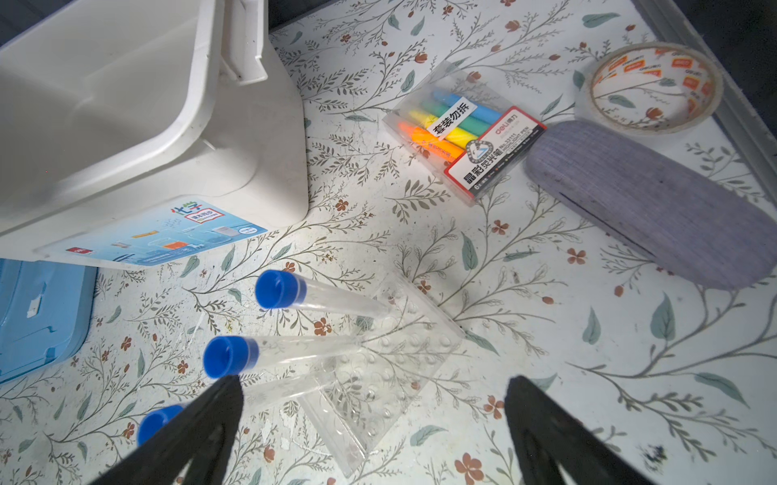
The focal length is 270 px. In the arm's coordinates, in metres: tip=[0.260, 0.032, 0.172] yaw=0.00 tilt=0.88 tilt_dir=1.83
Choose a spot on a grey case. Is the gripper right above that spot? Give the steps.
Grey case: at (652, 210)
Spot straight below the gripper: (425, 365)
Error right in the image ≈ 0.168 m
Error up in the image ≈ 0.094 m
Image right, in the arm's axes = (cos(yaw), sin(yaw)) = (cos(0.00), sin(0.00)) = (1.000, 0.000)
Image up, in the arm's axes = (-sin(yaw), cos(yaw)) = (0.000, 1.000)
Move = error right × image right + error up × image up = 0.168 × (1.000, 0.000) + 0.094 × (0.000, 1.000) = (0.168, 0.094) m
Target = tip + move = (0.260, 0.032) + (0.168, 0.094) = (0.428, 0.126) m
Distance to move = √(0.168² + 0.094²) = 0.193 m
Lined up (within 0.02 m)? 0.193 ≥ 0.02, so no
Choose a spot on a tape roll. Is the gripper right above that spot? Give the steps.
Tape roll: at (652, 84)
Spot straight below the gripper: (425, 365)
Error right in the image ≈ 0.224 m
Error up in the image ≈ 0.220 m
Image right, in the arm's axes = (cos(yaw), sin(yaw)) = (cos(0.00), sin(0.00)) = (1.000, 0.000)
Image up, in the arm's axes = (-sin(yaw), cos(yaw)) = (0.000, 1.000)
Move = error right × image right + error up × image up = 0.224 × (1.000, 0.000) + 0.220 × (0.000, 1.000) = (0.224, 0.220) m
Target = tip + move = (0.260, 0.032) + (0.224, 0.220) = (0.484, 0.252) m
Distance to move = √(0.224² + 0.220²) = 0.314 m
Lined up (within 0.02 m)? 0.314 ≥ 0.02, so no
